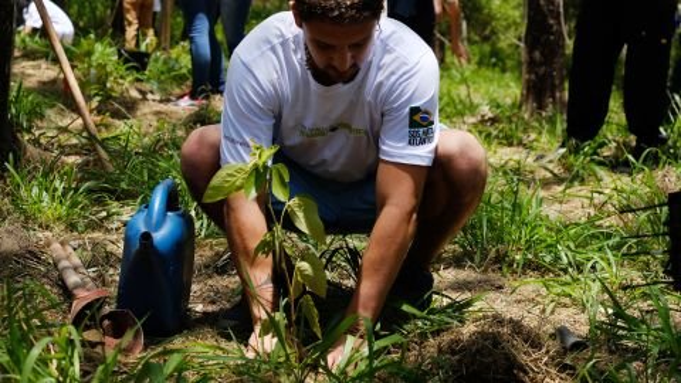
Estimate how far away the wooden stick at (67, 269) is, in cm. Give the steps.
Edges: (53, 241), (80, 295)
Real size ≈ 17.7 cm
Size in the image = √((80 - 53)² + (295 - 241)²) = 60 px
Focal length ≈ 1010 px
Depth = focal length × real size / size in the image = 1010 × 17.7 / 60 = 297.9 cm
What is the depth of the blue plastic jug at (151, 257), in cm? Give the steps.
Edges: (167, 178), (150, 337)
Real size ≈ 40.4 cm
Size in the image = √((167 - 150)² + (337 - 178)²) = 160 px
Depth = focal length × real size / size in the image = 1010 × 40.4 / 160 = 255.0 cm
